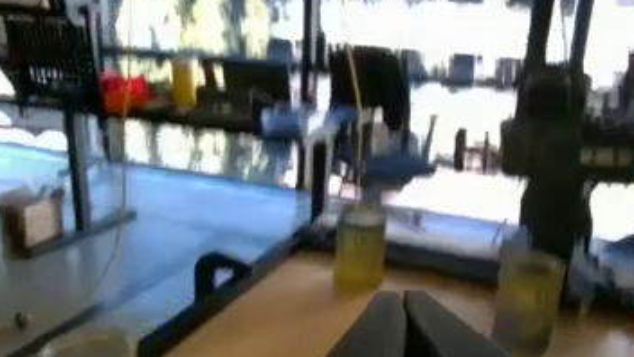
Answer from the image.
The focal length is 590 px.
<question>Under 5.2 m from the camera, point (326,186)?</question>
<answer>yes</answer>
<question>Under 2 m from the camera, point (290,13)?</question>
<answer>no</answer>
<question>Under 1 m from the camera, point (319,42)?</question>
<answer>no</answer>
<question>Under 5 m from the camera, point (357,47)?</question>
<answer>yes</answer>
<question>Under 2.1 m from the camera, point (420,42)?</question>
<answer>no</answer>
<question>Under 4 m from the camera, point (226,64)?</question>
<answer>yes</answer>
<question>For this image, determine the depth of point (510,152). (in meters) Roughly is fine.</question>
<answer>0.6 m.</answer>
